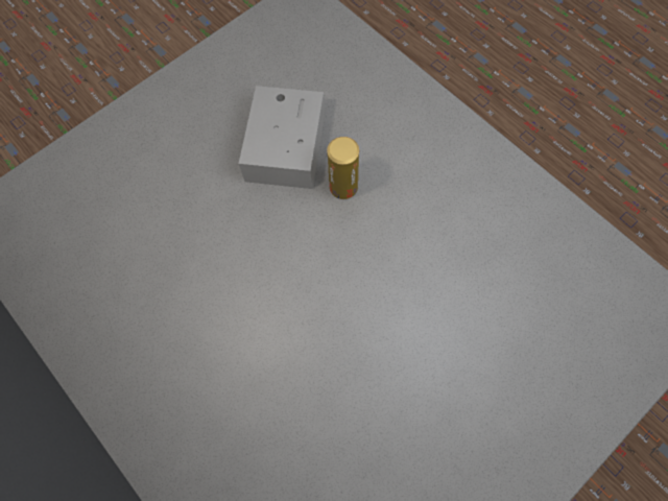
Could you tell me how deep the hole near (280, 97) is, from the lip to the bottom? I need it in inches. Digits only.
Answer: 0.8
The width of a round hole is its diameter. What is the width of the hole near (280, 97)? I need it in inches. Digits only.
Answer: 0.7
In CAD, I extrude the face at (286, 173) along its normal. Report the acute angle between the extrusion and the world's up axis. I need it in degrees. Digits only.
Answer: 89
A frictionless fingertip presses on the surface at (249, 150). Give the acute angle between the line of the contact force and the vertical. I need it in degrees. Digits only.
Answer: 0
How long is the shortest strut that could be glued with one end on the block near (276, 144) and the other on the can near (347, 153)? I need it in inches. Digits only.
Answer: 1.2
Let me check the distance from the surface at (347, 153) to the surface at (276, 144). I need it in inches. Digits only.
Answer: 6.2
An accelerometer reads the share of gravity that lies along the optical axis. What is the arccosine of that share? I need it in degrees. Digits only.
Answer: 22
